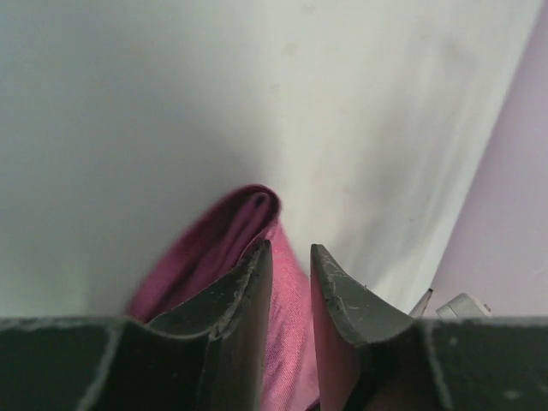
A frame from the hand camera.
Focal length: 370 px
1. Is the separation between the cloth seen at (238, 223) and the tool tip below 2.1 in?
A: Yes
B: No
A
